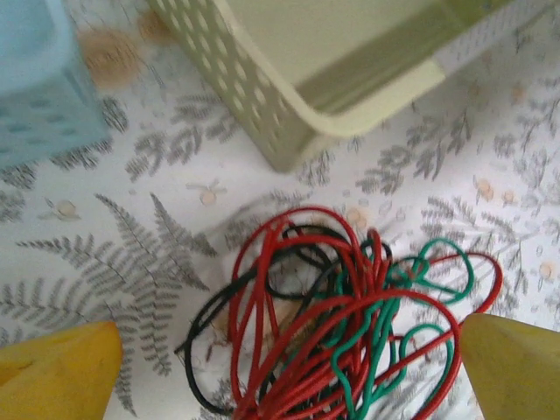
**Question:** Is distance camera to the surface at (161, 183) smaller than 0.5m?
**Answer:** Yep

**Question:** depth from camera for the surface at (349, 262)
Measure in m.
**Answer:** 0.157

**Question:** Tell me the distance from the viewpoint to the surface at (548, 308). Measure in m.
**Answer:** 0.222

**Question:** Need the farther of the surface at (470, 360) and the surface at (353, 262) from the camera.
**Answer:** surface at (353, 262)

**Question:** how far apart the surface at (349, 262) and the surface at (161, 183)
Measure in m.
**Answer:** 0.111

